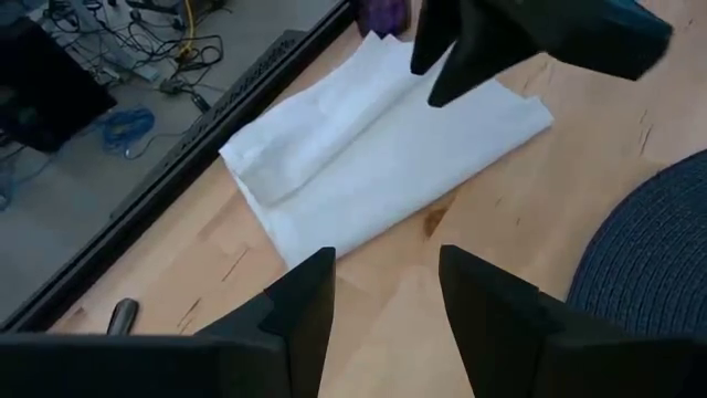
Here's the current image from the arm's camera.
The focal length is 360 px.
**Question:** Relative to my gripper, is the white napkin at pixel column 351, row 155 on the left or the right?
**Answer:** left

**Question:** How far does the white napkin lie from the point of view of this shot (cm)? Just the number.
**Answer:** 31.9

